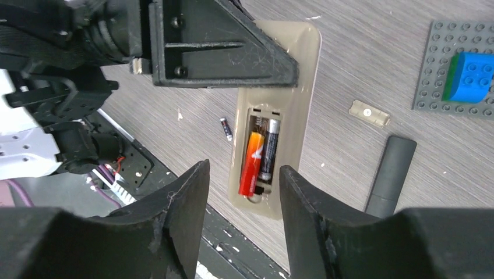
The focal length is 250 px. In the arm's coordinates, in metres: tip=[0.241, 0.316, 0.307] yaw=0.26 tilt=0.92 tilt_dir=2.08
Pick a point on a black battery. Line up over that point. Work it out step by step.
Black battery: at (273, 123)
Going straight down, the gripper lands at: (251, 166)
Offset right in the picture ≈ 0.015 m
Offset up in the picture ≈ 0.028 m
Picture right, in the arm's axes = (cos(yaw), sin(yaw)) = (cos(0.26), sin(0.26)) = (0.966, 0.257)
Picture up, in the arm's axes = (-sin(yaw), cos(yaw)) = (-0.257, 0.966)
Move = offset right × picture right + offset up × picture up = 0.015 × (0.966, 0.257) + 0.028 × (-0.257, 0.966) = (0.007, 0.031) m
Target = tip + move = (0.241, 0.316) + (0.007, 0.031) = (0.248, 0.347) m
Length of the move = √(0.007² + 0.031²) = 0.032 m
Lined up to begin with (within 0.02 m)? 0.032 ≥ 0.02, so no
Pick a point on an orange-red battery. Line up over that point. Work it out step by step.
Orange-red battery: at (256, 140)
Going straight down, the gripper lands at: (251, 166)
Offset right in the picture ≈ 0.003 m
Offset up in the picture ≈ 0.017 m
Picture right, in the arm's axes = (cos(yaw), sin(yaw)) = (cos(0.26), sin(0.26)) = (0.966, 0.257)
Picture up, in the arm's axes = (-sin(yaw), cos(yaw)) = (-0.257, 0.966)
Move = offset right × picture right + offset up × picture up = 0.003 × (0.966, 0.257) + 0.017 × (-0.257, 0.966) = (-0.001, 0.017) m
Target = tip + move = (0.241, 0.316) + (-0.001, 0.017) = (0.240, 0.333) m
Length of the move = √((-0.001)² + 0.017²) = 0.017 m
Lined up to begin with (within 0.02 m)? 0.017 < 0.02, so yes
